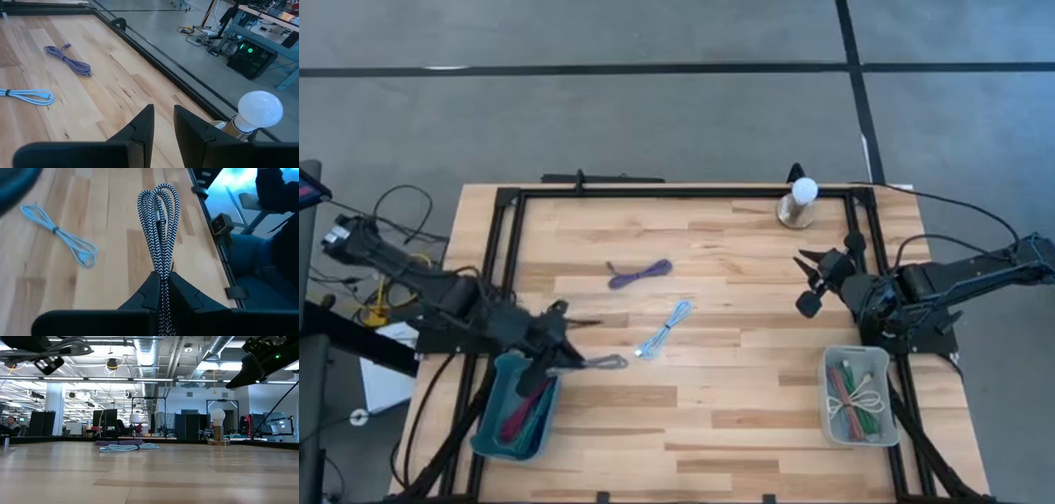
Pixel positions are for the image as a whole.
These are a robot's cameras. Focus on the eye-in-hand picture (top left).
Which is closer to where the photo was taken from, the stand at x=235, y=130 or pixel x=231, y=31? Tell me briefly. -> Going with the stand at x=235, y=130.
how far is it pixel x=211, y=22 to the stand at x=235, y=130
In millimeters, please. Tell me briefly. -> roughly 3756 mm
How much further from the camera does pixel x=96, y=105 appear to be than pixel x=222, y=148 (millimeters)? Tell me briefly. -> About 284 mm.
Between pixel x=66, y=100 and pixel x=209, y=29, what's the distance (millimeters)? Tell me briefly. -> About 3525 mm apart.
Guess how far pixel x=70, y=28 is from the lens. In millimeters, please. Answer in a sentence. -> It's 554 mm away.
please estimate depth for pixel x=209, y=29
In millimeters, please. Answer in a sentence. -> The camera is 3301 mm from pixel x=209, y=29.
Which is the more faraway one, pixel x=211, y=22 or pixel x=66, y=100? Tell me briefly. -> Pixel x=211, y=22.
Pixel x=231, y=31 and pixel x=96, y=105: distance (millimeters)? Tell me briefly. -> About 2807 mm apart.
